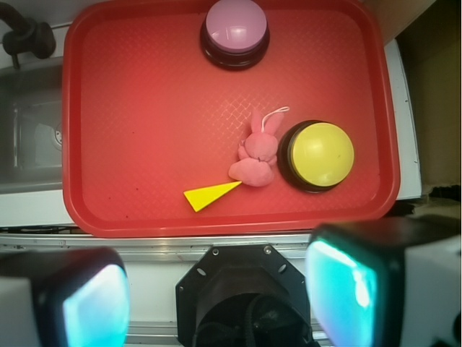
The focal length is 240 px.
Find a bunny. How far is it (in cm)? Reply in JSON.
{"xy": [257, 151], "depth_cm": 25.7}
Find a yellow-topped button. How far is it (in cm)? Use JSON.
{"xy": [323, 151], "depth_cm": 25.3}
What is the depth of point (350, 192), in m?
0.292
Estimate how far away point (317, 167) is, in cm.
25.4
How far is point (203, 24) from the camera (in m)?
0.277
